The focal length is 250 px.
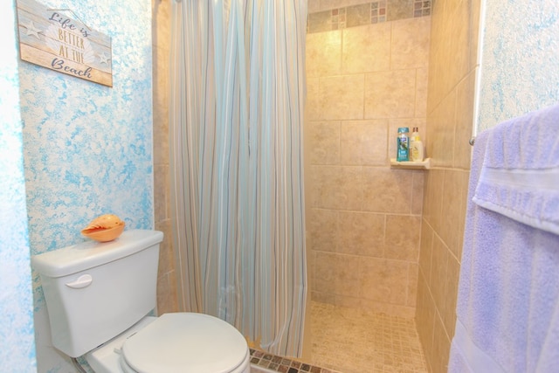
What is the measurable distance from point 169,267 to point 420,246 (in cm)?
167

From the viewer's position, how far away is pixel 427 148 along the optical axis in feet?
5.38

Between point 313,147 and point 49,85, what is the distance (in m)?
1.54

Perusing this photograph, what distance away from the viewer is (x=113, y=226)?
1.06 metres

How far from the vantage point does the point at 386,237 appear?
1.85 meters

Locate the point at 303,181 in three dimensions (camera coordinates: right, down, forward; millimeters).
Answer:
(115, -25, 1223)

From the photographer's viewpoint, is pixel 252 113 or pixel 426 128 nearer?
pixel 252 113

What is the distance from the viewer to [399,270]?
6.03 ft

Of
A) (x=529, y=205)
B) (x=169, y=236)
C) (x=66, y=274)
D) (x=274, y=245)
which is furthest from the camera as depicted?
(x=169, y=236)

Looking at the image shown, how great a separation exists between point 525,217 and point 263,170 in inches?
38.5

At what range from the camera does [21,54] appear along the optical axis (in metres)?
0.88

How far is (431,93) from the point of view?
1.59m

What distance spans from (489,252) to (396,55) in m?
1.63

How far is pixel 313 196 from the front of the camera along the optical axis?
202 cm

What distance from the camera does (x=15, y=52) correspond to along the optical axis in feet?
1.66

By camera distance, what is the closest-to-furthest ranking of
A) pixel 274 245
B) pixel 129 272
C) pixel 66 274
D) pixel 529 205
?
pixel 529 205
pixel 66 274
pixel 129 272
pixel 274 245

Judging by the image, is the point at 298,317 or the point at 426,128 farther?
the point at 426,128

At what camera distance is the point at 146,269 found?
1143mm

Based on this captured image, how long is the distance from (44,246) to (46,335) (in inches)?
13.5

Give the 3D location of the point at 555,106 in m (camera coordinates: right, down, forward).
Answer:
(0.39, -0.11, 0.36)

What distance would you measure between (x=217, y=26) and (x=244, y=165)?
0.70m

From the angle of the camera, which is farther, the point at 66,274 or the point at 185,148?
the point at 185,148

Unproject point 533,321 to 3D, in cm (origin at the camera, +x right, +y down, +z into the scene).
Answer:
(38, 20, 38)
